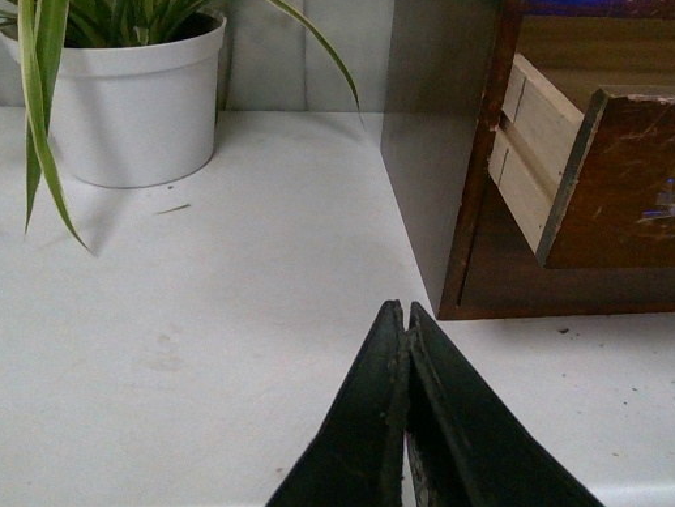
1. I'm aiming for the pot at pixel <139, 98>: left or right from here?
left
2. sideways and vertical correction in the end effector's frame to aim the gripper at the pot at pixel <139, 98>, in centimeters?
left by 17.2 cm / down by 5.0 cm
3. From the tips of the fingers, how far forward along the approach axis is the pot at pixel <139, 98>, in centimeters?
around 32.5 cm
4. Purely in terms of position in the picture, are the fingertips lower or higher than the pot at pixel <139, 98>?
lower
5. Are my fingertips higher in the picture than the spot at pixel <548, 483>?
yes
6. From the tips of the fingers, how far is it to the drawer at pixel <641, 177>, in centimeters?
around 13.6 cm
